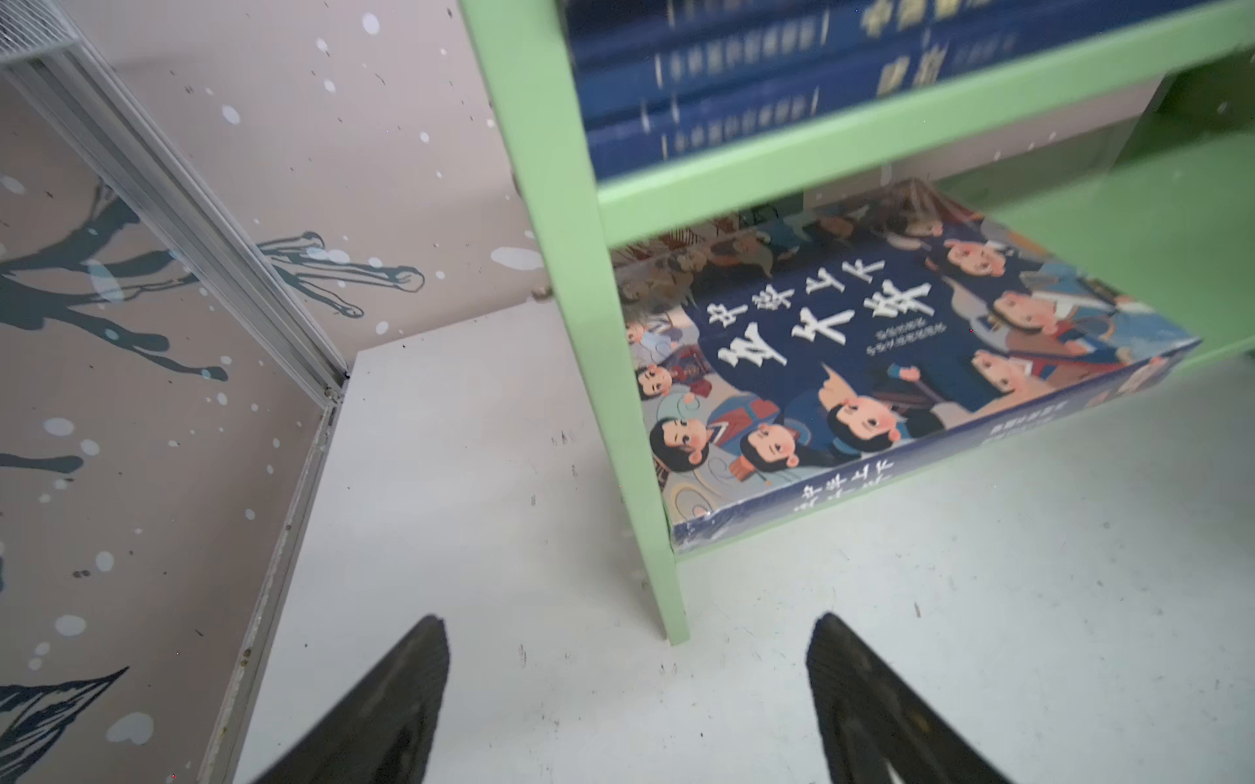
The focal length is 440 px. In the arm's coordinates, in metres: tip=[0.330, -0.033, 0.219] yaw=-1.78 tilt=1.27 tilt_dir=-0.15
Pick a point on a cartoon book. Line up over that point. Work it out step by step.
Cartoon book: at (876, 360)
Going straight down, the gripper lands at: (687, 775)
Error right in the image ≈ 0.111 m
Error up in the image ≈ 0.120 m
Image right, in the arm's axes = (cos(yaw), sin(yaw)) = (cos(-1.78), sin(-1.78)) = (-0.208, -0.978)
Image up, in the arm's axes = (-sin(yaw), cos(yaw)) = (0.978, -0.208)
Move = error right × image right + error up × image up = 0.111 × (-0.208, -0.978) + 0.120 × (0.978, -0.208) = (0.094, -0.134) m
Goal = tip + move = (0.330, -0.033) + (0.094, -0.134) = (0.424, -0.167) m
Distance to move = √(0.094² + (-0.134)²) = 0.164 m
Lined up to begin with (within 0.02 m)? 0.164 ≥ 0.02, so no
